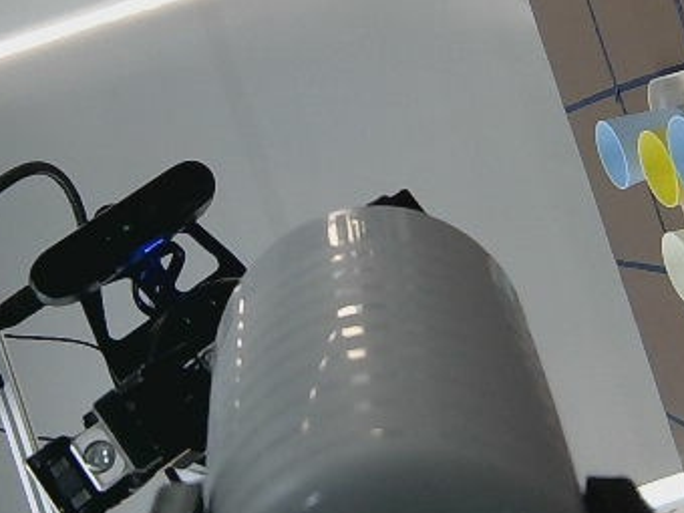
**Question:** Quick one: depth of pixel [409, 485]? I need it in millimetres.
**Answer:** 123 millimetres

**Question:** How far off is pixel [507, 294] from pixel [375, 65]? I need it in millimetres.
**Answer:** 2251 millimetres

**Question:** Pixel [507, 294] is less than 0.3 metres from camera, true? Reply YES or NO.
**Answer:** YES

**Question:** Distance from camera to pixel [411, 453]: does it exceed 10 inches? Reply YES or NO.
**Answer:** NO

